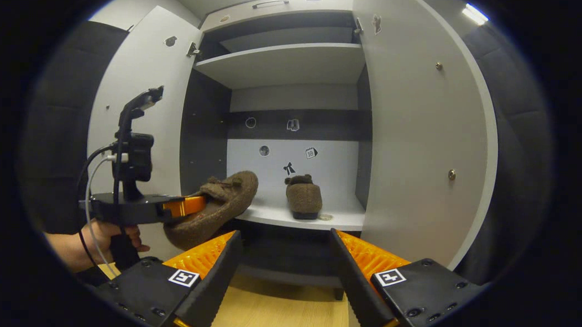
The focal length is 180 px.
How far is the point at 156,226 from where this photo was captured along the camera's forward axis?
307 millimetres

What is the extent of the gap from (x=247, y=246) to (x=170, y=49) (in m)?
0.697

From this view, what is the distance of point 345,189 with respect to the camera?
59.0 centimetres

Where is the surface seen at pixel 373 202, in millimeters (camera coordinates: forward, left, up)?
(273, -143, -77)

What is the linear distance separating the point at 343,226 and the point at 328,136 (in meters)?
0.372

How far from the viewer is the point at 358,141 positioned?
0.569m

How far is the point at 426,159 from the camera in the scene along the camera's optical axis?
130mm

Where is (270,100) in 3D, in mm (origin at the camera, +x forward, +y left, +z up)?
(621, 76, 268)

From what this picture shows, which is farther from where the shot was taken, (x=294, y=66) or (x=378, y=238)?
(x=294, y=66)

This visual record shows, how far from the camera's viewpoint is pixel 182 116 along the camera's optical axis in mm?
397

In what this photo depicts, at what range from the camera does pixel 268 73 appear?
49.5cm

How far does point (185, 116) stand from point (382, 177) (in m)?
0.496

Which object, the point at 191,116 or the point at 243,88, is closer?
the point at 191,116

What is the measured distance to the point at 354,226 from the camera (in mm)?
311

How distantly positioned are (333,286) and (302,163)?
1.494ft

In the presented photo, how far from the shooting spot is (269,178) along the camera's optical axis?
25.43 inches

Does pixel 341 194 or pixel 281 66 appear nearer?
pixel 281 66

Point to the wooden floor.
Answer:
[274,315]
